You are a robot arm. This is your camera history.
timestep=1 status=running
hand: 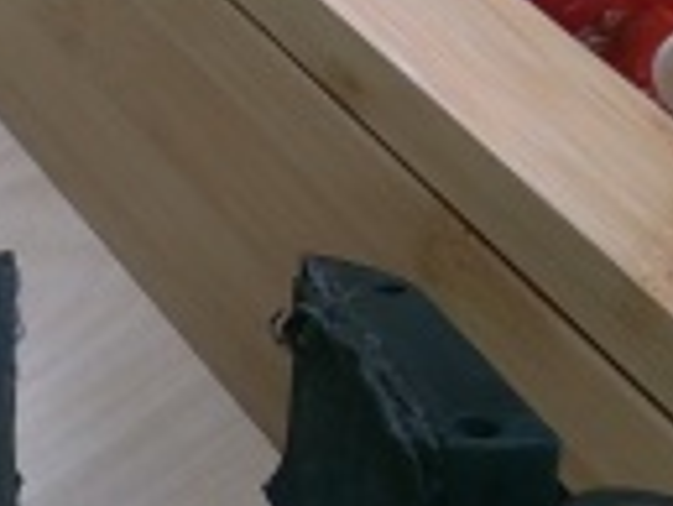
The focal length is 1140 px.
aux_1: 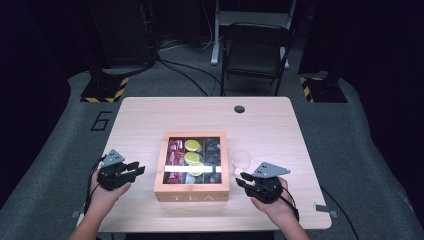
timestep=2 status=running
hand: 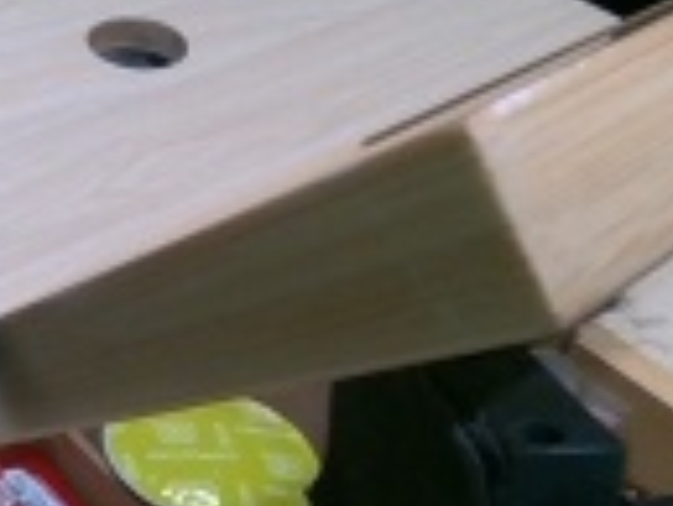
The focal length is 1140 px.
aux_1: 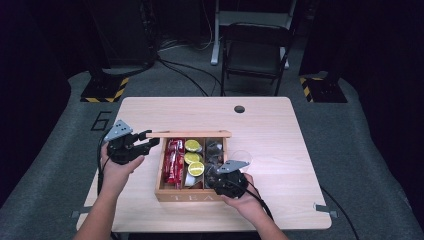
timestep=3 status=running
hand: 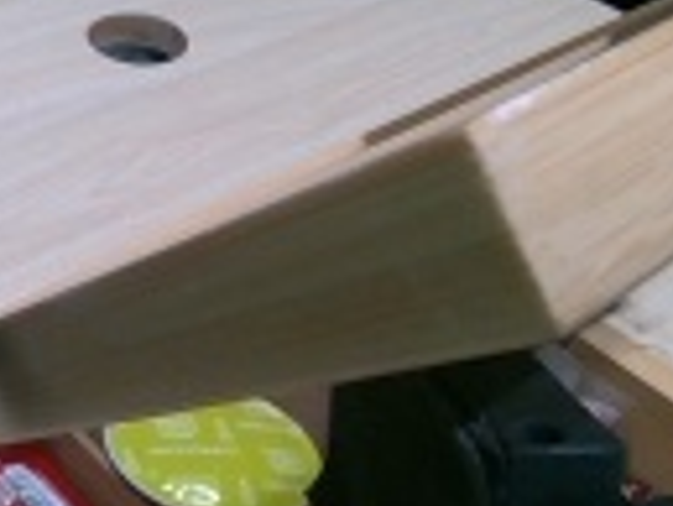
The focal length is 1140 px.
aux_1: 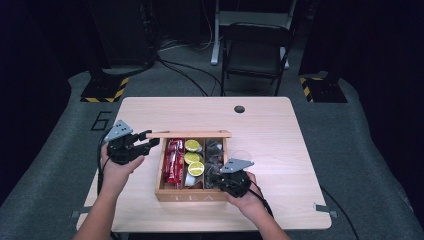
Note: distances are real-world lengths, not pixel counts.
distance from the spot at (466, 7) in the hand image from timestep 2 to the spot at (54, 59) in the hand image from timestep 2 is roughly 23.8 centimeters
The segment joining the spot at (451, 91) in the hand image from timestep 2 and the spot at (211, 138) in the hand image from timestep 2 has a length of 13.4 centimeters.
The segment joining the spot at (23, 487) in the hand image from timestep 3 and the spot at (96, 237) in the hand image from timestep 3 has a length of 20.0 centimeters.
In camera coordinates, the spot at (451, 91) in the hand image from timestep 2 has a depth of 58.2 centimeters.
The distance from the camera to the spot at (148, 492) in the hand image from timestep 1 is 19.4 centimeters.
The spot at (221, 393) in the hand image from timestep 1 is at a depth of 20.9 centimeters.
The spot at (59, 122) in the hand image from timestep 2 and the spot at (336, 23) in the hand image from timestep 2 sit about 17.9 centimeters from each other.
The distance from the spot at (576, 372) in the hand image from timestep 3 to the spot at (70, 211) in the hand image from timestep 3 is 20.8 centimeters.
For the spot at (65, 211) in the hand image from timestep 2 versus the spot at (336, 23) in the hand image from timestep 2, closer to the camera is the spot at (65, 211) in the hand image from timestep 2.
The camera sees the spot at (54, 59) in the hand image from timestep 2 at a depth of 52.9 centimeters.
